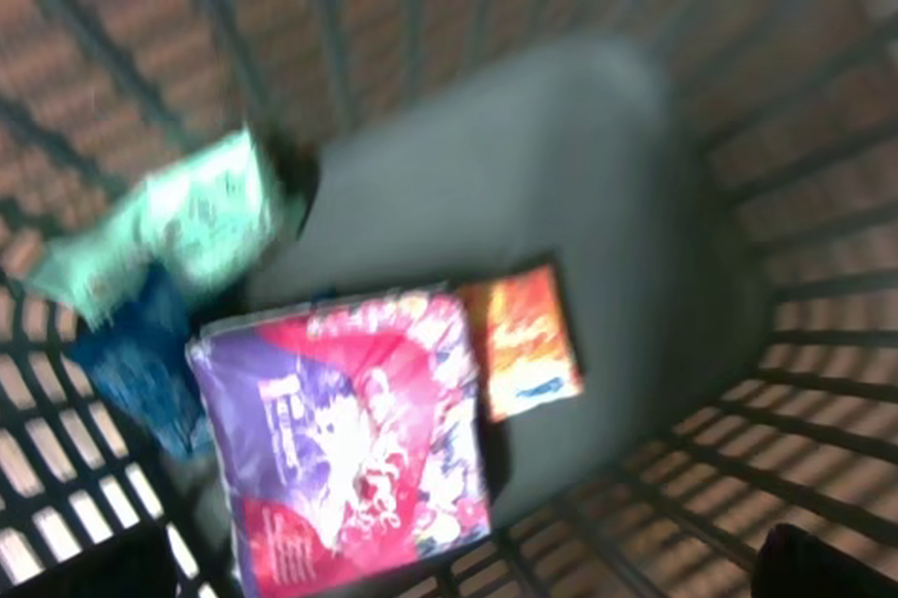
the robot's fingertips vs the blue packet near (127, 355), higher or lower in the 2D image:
Lower
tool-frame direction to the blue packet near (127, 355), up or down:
Down
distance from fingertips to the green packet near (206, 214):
23.5 centimetres
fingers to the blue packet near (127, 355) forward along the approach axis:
16.1 centimetres
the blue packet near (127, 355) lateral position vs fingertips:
Left 14.3 centimetres
